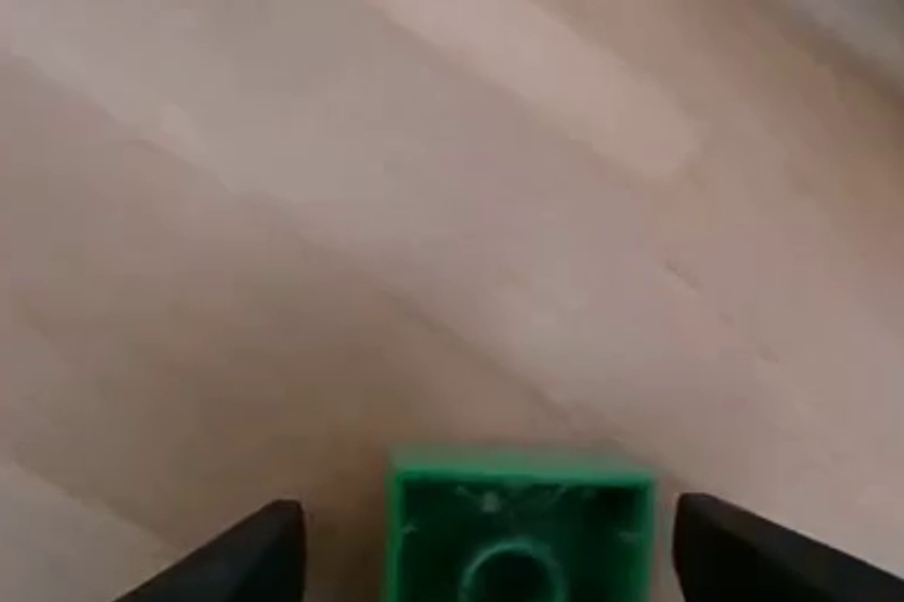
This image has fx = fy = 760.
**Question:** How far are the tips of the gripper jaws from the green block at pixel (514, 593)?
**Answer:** It's 1.1 cm.

